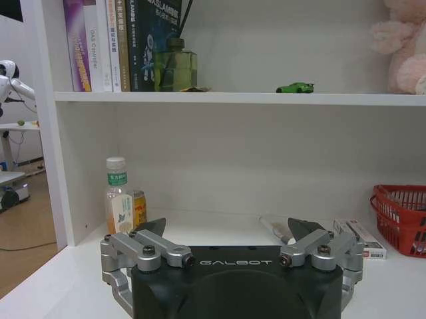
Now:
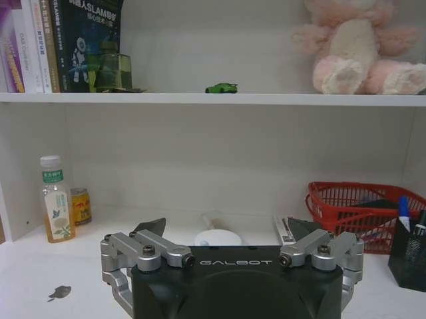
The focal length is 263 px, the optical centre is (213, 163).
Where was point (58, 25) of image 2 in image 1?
[133, 21]
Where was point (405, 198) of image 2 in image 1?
out of view
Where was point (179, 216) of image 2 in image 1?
[235, 220]
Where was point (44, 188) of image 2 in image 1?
[110, 191]
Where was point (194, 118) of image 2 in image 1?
[254, 119]
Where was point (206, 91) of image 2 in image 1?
[278, 91]
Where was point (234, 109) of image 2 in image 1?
[297, 109]
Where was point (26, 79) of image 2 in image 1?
[94, 77]
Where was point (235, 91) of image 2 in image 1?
[312, 91]
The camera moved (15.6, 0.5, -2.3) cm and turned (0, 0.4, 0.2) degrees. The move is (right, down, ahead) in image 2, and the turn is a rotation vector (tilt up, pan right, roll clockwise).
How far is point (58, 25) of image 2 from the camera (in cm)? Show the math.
Same point in image 1: (133, 21)
Lens distortion: small
Without the rotation = (133, 21) rotated by (0, -0.4, -0.2) degrees = (130, 21)
Shift in x = 130 - 58 = 72 px
Pixels from centre = 130 - 213 = -83 px
Depth = (focal length * move right - pixels from centre * move ahead) / shift = (263 * 15.6 - (-83) * (-2.3)) / 72 = (4102.8 - 190.9) / 72 = 3911.9 / 72 = 54.3 cm
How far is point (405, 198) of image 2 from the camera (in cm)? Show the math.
Same point in image 1: out of view, so can't triangulate
Depth by eye ~ 51.8 cm
